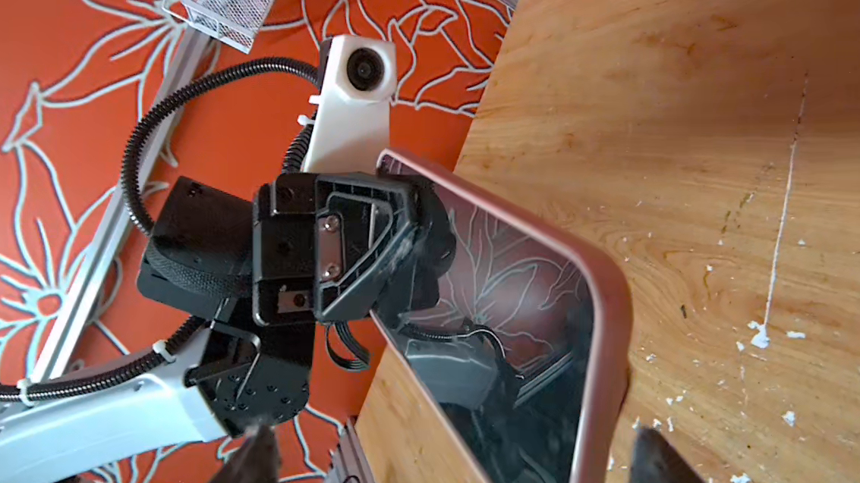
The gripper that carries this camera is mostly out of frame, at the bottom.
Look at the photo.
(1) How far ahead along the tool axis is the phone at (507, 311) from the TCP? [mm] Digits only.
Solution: 45
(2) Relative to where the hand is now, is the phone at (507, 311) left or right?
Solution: right
